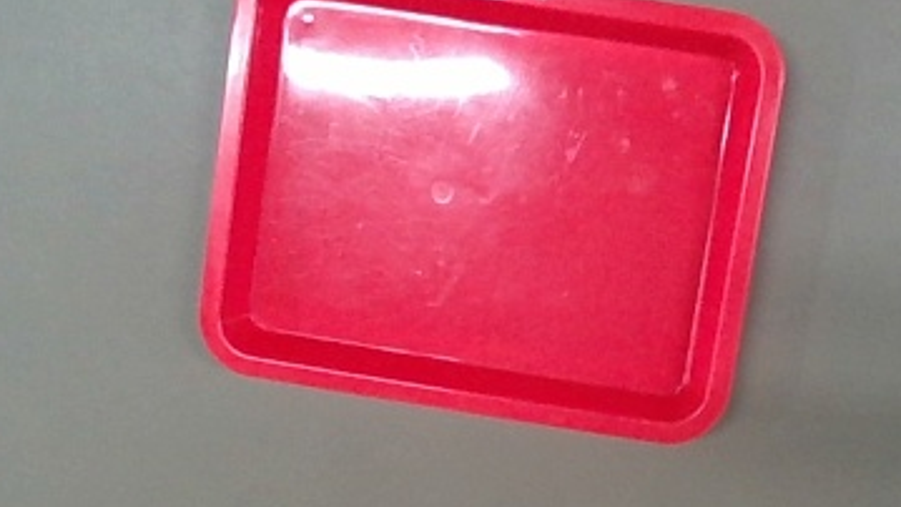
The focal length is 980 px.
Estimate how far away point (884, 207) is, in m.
0.613
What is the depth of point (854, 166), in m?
0.611
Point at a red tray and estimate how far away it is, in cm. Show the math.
Pixel: (488, 197)
Opposite edges: (219, 152), (754, 236)
Size in pixels = sqrt((754 - 219)^2 + (236 - 152)^2) = 542 px
Real size ≈ 33.3 cm
Depth = focal length * real size / size in pixels = 980 * 33.3 / 542 = 60.2 cm
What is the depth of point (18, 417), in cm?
65.2
